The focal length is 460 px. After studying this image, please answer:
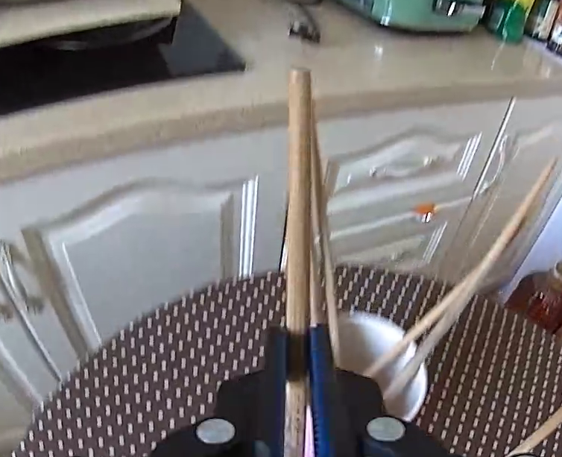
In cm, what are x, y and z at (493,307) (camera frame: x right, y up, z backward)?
(21.9, -8.2, -43.1)

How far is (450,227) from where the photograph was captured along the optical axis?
89.1 centimetres

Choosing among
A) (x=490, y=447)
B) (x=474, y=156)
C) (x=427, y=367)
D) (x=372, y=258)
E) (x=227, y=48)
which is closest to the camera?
(x=490, y=447)

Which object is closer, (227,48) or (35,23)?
(35,23)

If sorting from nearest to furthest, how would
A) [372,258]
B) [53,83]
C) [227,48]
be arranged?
[53,83]
[227,48]
[372,258]

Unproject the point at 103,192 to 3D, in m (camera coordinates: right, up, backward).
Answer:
(-0.203, 0.041, -0.495)

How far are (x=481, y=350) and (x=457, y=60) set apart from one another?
0.485m

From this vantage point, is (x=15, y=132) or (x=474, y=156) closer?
(x=15, y=132)

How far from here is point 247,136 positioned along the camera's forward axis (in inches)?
20.67

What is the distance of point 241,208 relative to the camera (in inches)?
23.95

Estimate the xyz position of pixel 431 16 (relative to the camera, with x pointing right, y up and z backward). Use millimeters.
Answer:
(246, 349, -668)

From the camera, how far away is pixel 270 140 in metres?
0.544

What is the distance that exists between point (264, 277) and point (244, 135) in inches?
7.01

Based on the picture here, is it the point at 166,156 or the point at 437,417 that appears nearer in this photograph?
the point at 437,417

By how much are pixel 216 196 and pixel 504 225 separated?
0.752 metres

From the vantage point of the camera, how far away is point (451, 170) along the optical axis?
29.62 inches

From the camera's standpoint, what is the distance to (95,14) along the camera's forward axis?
1.542ft

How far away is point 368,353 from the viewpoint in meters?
0.280

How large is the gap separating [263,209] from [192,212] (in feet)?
0.334

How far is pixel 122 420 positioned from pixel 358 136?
456 mm

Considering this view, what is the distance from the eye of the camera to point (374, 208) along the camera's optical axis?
73.5cm

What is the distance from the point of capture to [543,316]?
1.041 m

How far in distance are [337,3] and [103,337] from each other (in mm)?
726
